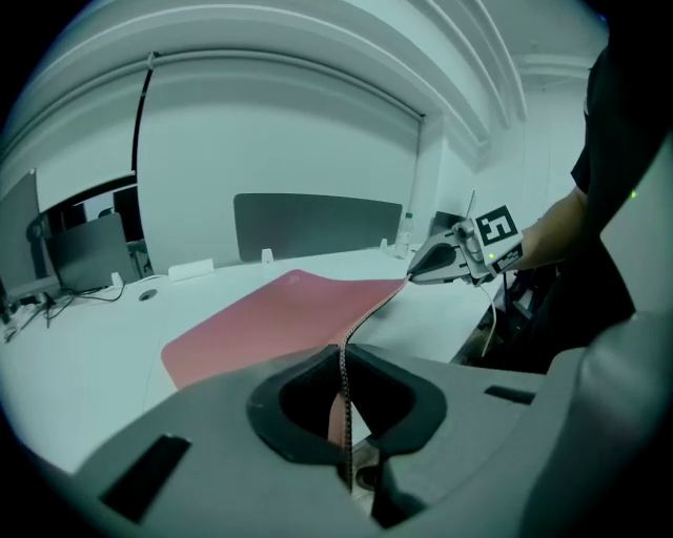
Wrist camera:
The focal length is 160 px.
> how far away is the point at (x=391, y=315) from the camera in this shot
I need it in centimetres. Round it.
~37 cm.
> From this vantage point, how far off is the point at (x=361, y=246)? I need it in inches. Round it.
~31 in.
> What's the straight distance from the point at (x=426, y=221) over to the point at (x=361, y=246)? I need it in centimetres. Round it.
~73 cm.
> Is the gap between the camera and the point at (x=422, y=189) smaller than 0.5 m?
No.
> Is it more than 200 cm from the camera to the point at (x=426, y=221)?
No.
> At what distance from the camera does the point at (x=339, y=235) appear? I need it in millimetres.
~693 mm.
